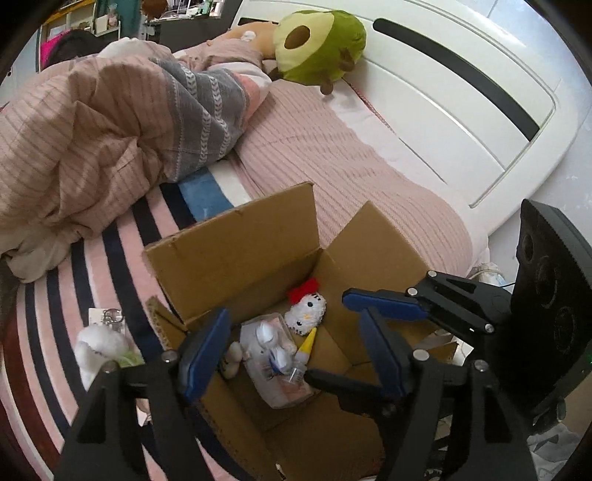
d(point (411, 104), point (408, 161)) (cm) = 18.0
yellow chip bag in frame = NO
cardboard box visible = YES
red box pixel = no red box in view
